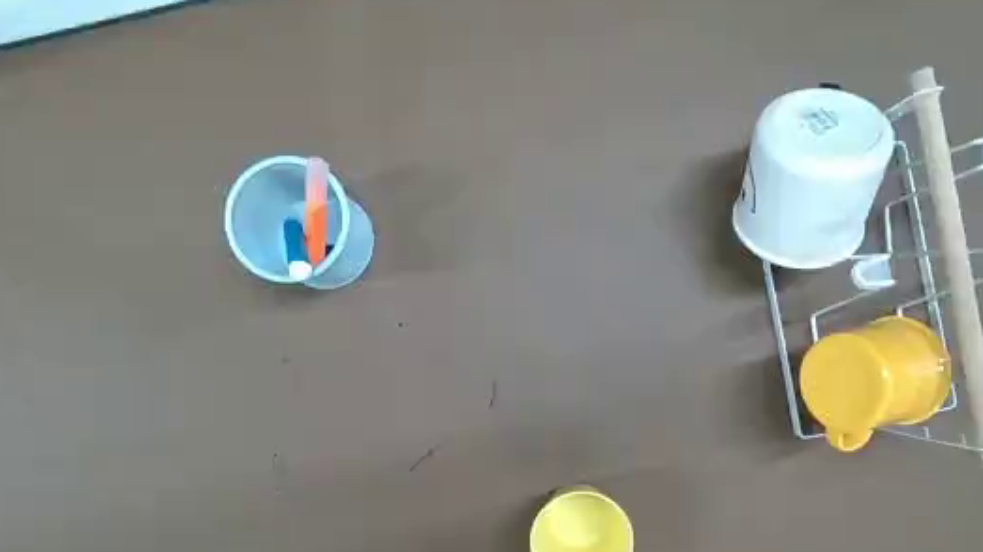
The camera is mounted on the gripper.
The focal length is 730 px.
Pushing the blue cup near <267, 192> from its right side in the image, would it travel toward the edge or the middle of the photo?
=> the edge
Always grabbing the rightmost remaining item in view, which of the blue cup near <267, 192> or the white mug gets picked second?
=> the blue cup
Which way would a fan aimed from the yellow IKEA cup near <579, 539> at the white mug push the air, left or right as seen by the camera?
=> right
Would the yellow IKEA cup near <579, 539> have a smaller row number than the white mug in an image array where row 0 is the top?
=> no
